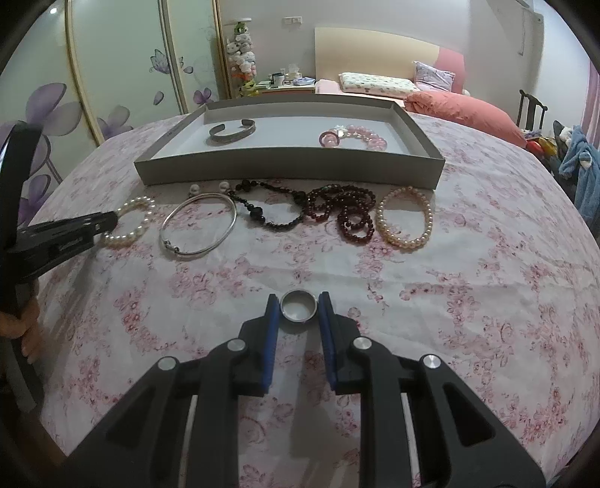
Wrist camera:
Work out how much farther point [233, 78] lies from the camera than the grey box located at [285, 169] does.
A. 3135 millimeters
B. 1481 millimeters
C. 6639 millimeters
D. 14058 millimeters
B.
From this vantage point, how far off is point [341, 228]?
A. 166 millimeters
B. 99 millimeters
A.
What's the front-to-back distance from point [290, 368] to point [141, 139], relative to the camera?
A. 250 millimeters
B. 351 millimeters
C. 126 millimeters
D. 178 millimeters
A.
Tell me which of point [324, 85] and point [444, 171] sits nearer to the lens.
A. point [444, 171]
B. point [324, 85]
A.
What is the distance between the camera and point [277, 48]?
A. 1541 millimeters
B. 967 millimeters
A.
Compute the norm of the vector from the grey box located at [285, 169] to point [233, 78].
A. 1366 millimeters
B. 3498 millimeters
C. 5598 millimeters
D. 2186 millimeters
D.
